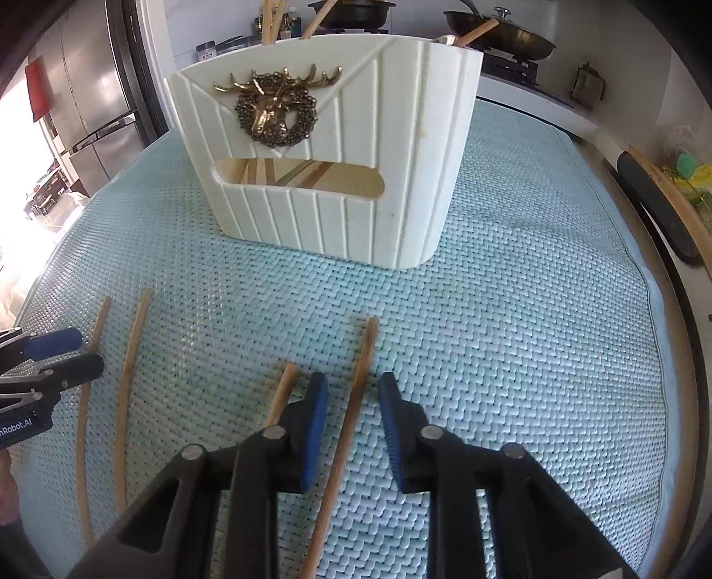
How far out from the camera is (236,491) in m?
0.049

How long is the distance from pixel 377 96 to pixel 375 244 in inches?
3.09

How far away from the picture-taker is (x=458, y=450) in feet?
0.208

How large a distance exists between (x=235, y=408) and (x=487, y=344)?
0.436 feet

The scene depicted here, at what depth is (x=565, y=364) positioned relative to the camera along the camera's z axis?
124mm

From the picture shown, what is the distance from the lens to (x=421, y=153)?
0.091 metres

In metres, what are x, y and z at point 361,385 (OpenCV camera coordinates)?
(0.004, 0.036, 0.123)

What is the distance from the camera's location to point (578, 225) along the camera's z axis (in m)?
0.188

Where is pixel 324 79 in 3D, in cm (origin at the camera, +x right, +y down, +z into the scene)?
(-1.0, -8.1, 7.1)

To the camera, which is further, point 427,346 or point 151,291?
point 151,291

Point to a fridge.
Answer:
(89, 111)

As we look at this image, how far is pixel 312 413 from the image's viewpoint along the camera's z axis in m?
0.087

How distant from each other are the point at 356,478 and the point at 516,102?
0.616 m

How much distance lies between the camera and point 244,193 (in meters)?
0.135

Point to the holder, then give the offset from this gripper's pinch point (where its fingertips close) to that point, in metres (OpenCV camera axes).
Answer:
(378, 133), offset (0.009, -0.103, -0.041)

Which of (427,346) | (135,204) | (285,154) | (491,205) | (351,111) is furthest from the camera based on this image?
(135,204)

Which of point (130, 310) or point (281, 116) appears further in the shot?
point (130, 310)

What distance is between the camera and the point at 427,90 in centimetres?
6.8

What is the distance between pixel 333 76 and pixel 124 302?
201mm
